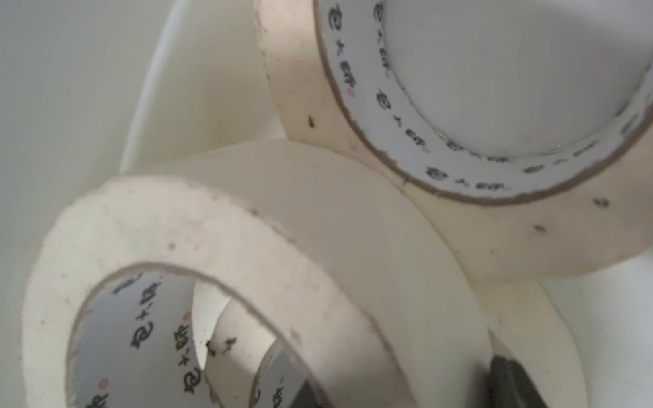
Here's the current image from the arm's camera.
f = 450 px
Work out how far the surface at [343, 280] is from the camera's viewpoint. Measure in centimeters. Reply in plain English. Approximately 8.1 centimeters.
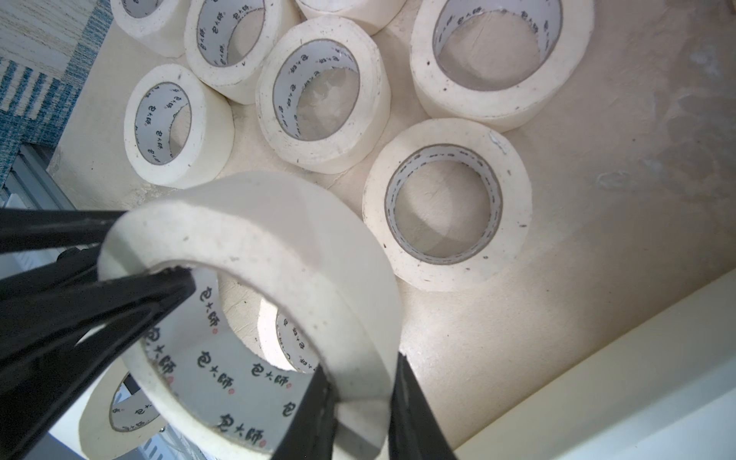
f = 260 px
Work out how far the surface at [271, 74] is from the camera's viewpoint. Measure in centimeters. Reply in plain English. Approximately 23.3 centimeters.
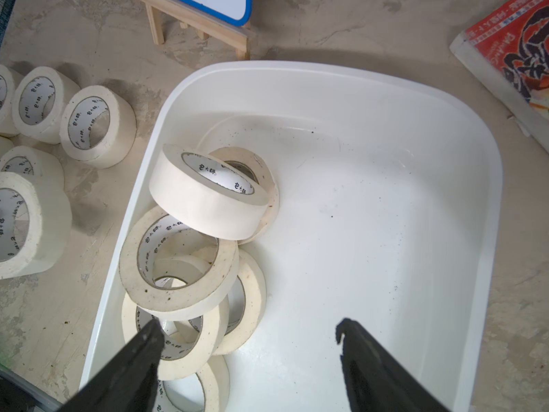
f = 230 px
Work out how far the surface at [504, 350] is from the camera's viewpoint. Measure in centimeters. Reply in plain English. Approximately 26.8 centimeters.
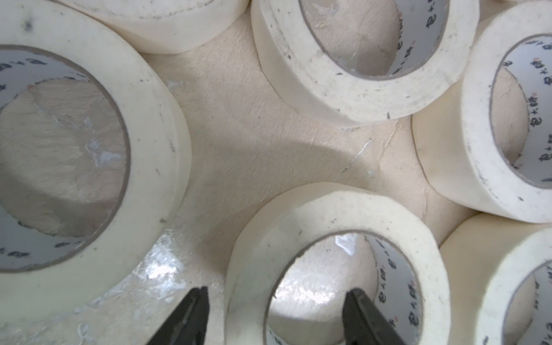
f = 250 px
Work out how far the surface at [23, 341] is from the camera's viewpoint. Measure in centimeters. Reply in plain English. Approximately 13.0 centimeters.
